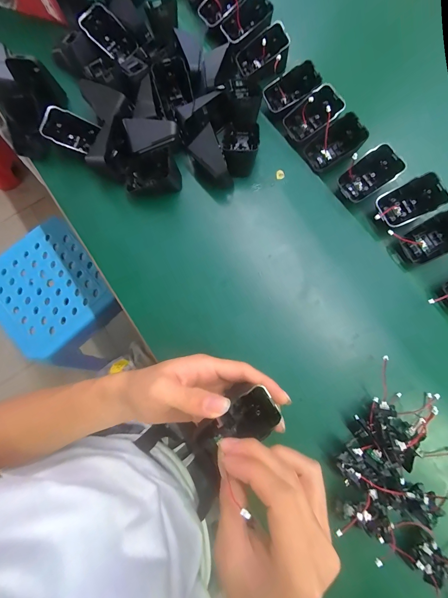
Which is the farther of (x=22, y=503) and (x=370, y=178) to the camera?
(x=370, y=178)

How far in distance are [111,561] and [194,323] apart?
236mm

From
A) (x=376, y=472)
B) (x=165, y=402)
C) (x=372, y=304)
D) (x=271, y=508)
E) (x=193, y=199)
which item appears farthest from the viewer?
(x=193, y=199)

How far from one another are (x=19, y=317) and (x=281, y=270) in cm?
61.5

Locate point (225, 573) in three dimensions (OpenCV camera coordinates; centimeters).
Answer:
(0.1, 17.7, 17.4)

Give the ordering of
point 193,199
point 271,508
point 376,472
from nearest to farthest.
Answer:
point 271,508 → point 376,472 → point 193,199

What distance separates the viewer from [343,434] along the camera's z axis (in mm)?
280

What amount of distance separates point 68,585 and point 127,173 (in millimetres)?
414

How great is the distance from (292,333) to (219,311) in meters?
0.094

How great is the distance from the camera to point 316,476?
188mm

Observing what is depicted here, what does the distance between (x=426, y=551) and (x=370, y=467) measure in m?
0.084

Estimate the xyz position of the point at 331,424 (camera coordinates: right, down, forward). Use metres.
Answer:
(0.115, 0.134, 0.286)

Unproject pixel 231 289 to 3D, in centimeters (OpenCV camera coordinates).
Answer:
(1.0, -1.2, 34.1)

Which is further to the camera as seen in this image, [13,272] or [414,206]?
[13,272]

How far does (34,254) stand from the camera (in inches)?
26.00

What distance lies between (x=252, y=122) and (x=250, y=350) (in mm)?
289

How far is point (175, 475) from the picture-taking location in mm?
365

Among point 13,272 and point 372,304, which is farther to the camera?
point 13,272

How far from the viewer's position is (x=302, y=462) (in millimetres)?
193

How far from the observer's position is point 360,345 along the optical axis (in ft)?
0.997

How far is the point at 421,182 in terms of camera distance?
310mm

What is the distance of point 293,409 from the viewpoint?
294mm

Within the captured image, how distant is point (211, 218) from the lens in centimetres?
35.1
